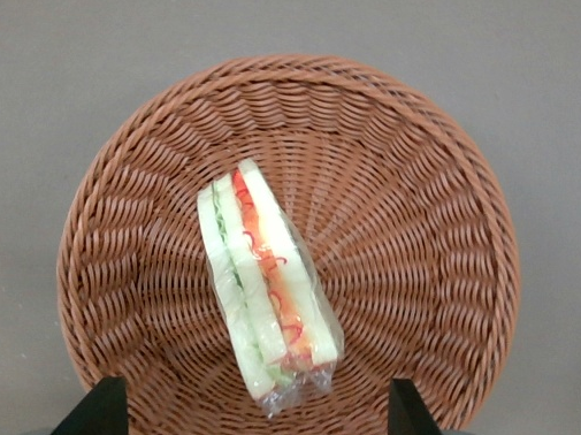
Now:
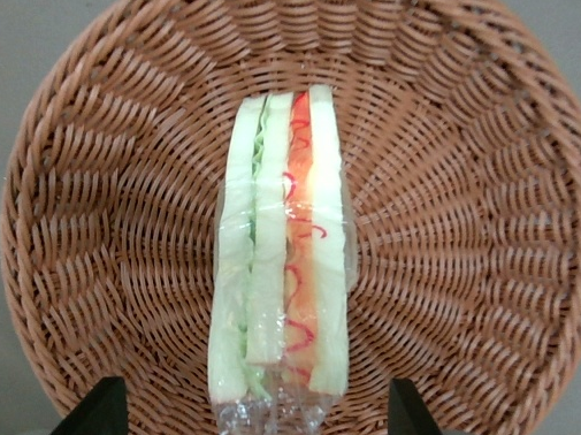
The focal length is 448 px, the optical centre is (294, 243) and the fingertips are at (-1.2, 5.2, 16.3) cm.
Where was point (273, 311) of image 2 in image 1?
[267, 323]
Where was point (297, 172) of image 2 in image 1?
[251, 227]
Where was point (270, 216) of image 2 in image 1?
[245, 265]
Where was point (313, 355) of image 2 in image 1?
[306, 340]
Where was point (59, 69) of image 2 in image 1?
[80, 194]
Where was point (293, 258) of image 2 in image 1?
[271, 286]
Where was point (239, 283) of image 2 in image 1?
[241, 316]
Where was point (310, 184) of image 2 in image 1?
[262, 232]
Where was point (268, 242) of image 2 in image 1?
[250, 281]
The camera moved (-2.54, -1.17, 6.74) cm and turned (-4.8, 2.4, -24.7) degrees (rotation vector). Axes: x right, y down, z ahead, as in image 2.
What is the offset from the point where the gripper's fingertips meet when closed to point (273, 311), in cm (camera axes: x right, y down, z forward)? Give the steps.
In image 1: (267, 323)
Lens distortion: small
Corrected for the turn = (267, 323) rotated by (4.8, -2.4, 24.7) degrees = (226, 264)
Parallax in x = 226 - 273 = -47 px
Pixels from centre = 226 - 294 = -68 px
Depth = (focal length · move right - pixels from centre · move ahead) / parallax = (448 · (-2.54) - (-68) · 6.74) / (-47) = (-1137.92 - (-458.32)) / (-47) = -679.6 / (-47) = 14.5 cm
Right of the camera = (x - centre x) · depth / focal length = (273 - 294) · 14.5 / 448 = -0.7 cm
Down from the camera = (y - centre y) · depth / focal length = (311 - 243) · 14.5 / 448 = 2.2 cm
Offset = (right, down, depth) - fingertips = (-0.7, 2.2, 14.5) - (-1.2, 5.2, 16.3) = (0.5, -3.0, -1.8) cm
If I closed now, would that point be between the fingertips? no
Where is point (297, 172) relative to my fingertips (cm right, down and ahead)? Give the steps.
In image 1: (251, 227)
Lens distortion: small
Corrected for the turn = (251, 227) rotated by (4.8, -2.4, 24.7) degrees = (251, 169)
Parallax in x = 251 - 297 = -46 px
Pixels from centre = 251 - 294 = -43 px
Depth = (focal length · move right - pixels from centre · move ahead) / parallax = (448 · (-2.54) - (-43) · 6.74) / (-46) = (-1137.92 - (-289.82)) / (-46) = -848.1 / (-46) = 18.4 cm
Right of the camera = (x - centre x) · depth / focal length = (297 - 294) · 18.4 / 448 = 0.1 cm
Down from the camera = (y - centre y) · depth / focal length = (172 - 243) · 18.4 / 448 = -2.9 cm
Offset = (right, down, depth) - fingertips = (0.1, -2.9, 18.4) - (-1.2, 5.2, 16.3) = (1.3, -8.1, 2.1) cm
If I closed now, would that point be between the fingertips? no
